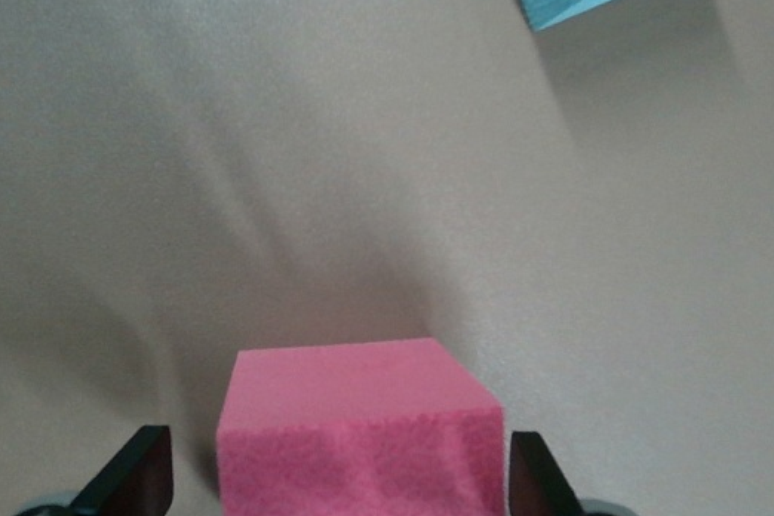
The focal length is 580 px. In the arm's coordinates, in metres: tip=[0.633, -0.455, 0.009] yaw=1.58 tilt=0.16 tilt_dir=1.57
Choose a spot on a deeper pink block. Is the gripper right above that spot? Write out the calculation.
Deeper pink block: pixel (362, 451)
Spot straight below the gripper: (342, 459)
Offset right in the image ≈ 0.000 m
Offset up in the image ≈ 0.024 m
Image right, in the arm's axes = (cos(yaw), sin(yaw)) = (cos(1.58), sin(1.58)) = (-0.009, 1.000)
Image up, in the arm's axes = (-sin(yaw), cos(yaw)) = (-1.000, -0.009)
Move = offset right × image right + offset up × image up = 0.000 × (-0.009, 1.000) + 0.024 × (-1.000, -0.009) = (-0.024, 0.000) m
Goal = tip + move = (0.633, -0.455) + (-0.024, 0.000) = (0.609, -0.455) m
Length of the move = √((-0.024)² + 0.000²) = 0.024 m
Lined up (within 0.02 m)? 0.024 ≥ 0.02, so no
